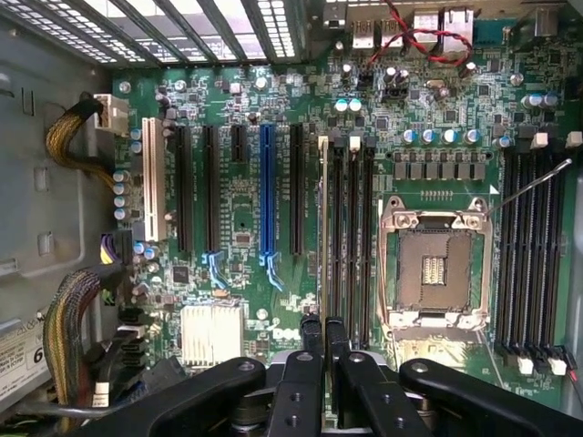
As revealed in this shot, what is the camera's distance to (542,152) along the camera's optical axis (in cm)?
22.9

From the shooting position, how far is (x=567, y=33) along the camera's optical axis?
230 mm

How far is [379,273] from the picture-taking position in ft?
0.827

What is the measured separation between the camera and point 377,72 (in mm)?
242

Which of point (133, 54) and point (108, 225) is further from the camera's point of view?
point (108, 225)

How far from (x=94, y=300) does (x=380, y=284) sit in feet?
0.681

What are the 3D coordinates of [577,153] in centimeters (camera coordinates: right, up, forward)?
(18.8, 4.5, 23.2)

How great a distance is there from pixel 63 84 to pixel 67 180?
6.0 cm

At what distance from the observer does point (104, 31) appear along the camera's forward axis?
19.8cm

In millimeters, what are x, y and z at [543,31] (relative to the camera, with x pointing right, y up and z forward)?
(148, 112, 209)

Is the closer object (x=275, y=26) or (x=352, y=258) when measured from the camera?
(x=275, y=26)

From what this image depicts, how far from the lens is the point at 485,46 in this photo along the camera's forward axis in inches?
9.21

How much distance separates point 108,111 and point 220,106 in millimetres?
74

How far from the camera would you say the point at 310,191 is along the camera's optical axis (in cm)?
25.3

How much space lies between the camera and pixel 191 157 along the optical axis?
25.7 centimetres

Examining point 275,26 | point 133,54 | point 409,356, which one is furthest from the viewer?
point 409,356

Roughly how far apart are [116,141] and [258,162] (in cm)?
10.7

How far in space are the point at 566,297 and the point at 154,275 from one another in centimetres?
29.2

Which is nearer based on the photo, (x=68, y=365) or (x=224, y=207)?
(x=68, y=365)

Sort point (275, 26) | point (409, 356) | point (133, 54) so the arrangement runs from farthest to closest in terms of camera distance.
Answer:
point (409, 356)
point (133, 54)
point (275, 26)

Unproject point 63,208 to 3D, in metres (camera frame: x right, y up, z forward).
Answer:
(-0.144, 0.009, 0.224)

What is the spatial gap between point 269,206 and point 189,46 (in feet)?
0.370

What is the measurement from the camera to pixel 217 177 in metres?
0.256
